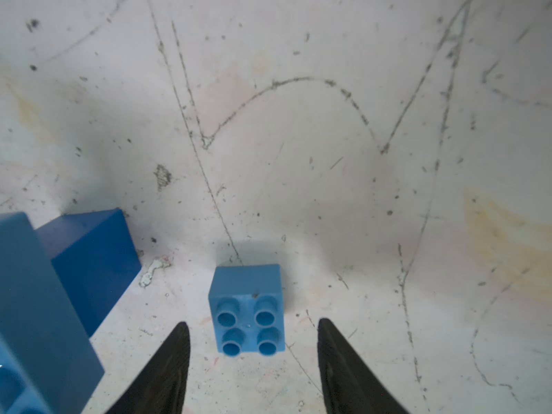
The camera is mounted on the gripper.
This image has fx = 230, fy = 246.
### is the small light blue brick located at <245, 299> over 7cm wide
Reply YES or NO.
NO.

